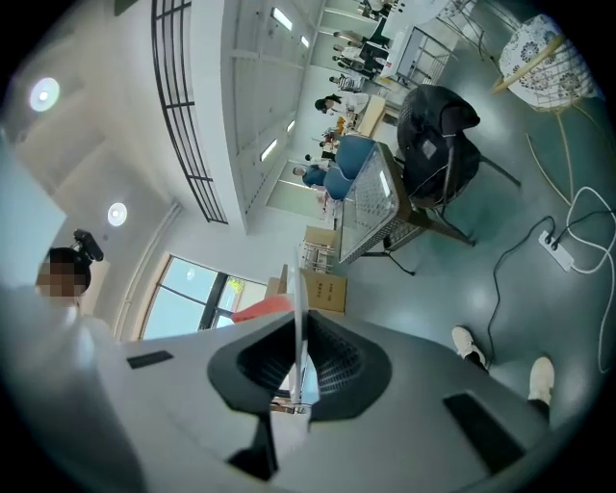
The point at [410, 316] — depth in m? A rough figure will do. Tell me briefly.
About 0.9 m.
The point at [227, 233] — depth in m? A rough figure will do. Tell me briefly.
About 3.9 m.
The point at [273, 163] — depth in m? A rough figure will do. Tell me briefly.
About 5.5 m.
